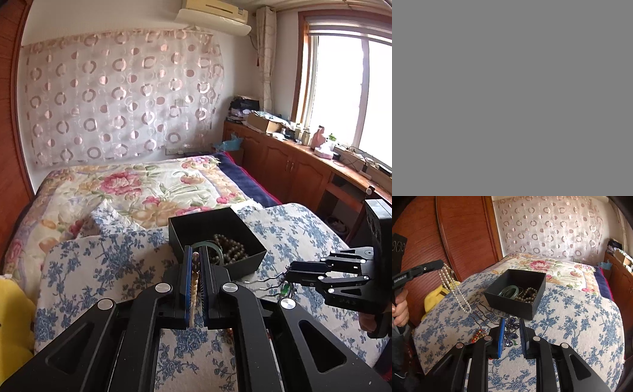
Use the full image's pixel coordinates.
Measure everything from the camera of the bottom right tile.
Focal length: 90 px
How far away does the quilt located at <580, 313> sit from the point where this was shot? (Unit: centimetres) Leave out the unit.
18.8

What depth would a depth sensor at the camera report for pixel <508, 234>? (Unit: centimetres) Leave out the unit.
183.8

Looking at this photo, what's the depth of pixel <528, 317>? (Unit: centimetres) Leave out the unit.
20.2

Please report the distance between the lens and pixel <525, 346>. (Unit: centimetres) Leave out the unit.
7.3

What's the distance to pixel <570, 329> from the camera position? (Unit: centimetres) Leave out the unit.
16.7

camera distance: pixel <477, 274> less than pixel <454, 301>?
nope

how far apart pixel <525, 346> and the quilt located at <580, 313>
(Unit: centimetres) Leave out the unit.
20.0

